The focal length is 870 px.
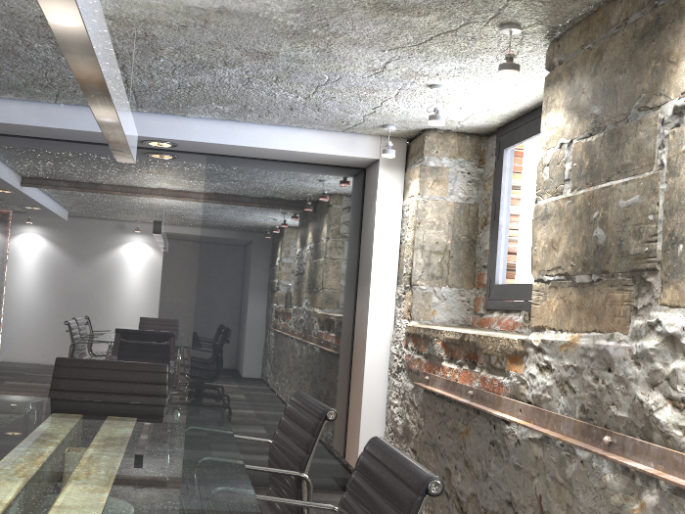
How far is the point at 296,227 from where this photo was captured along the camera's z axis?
5.38 meters

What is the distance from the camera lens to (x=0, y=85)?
4437 mm

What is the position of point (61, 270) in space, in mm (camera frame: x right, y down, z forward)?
(-1695, 82, 5137)

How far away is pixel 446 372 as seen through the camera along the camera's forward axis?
395 cm

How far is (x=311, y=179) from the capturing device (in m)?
5.41

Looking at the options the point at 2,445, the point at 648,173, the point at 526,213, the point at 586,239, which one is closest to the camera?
the point at 2,445

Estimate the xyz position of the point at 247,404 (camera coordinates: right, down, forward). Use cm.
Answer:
(-59, 91, 528)

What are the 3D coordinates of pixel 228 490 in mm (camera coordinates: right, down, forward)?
(-254, 520, 1915)

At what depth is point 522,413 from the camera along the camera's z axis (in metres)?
3.06

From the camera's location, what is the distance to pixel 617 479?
2.45m

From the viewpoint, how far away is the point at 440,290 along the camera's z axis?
4.80 meters

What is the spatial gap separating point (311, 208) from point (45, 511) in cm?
391

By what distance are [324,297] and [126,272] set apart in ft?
4.01

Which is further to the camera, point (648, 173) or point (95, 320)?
point (95, 320)

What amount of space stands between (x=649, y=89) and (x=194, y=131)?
2981 mm

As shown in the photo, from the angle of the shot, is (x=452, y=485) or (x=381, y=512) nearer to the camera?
(x=381, y=512)

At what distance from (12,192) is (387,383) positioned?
8.22 ft

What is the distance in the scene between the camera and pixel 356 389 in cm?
520

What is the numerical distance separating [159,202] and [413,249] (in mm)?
1605

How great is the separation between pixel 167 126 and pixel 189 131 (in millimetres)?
124

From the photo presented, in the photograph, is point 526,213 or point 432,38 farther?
point 526,213

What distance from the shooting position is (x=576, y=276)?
2.80 m

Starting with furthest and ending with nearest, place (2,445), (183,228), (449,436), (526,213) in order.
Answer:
(183,228) → (526,213) → (449,436) → (2,445)
